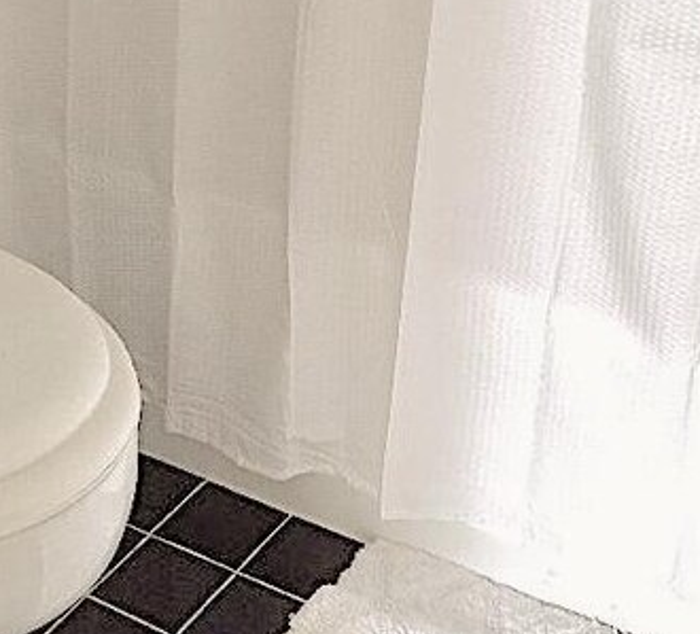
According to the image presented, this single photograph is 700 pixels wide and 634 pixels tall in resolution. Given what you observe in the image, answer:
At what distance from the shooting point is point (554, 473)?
170cm

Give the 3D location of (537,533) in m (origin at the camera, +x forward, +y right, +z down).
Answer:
(1.75, 0.18, 0.20)

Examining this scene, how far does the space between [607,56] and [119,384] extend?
1.55 feet

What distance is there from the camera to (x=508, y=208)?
158 centimetres

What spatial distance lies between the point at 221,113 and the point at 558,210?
1.14 feet

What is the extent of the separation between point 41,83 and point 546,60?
567 mm

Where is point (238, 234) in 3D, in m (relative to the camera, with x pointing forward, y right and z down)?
(1.77, -0.11, -0.08)

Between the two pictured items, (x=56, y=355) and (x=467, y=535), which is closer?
(x=56, y=355)

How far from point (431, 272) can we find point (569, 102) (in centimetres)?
21

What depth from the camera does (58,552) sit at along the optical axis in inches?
53.6

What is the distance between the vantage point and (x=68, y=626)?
1817 millimetres

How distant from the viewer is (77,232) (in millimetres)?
1865

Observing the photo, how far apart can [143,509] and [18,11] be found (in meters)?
0.56

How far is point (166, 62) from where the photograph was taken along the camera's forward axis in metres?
1.75

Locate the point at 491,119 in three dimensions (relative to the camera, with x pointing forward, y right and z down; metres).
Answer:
(1.55, 0.12, -0.17)

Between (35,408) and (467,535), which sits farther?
(467,535)

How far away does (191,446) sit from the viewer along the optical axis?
2.02m

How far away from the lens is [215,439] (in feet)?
6.22

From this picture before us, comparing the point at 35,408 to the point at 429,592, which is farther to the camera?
the point at 429,592

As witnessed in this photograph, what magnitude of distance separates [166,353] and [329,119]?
400 mm

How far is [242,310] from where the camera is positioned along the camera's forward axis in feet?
5.94
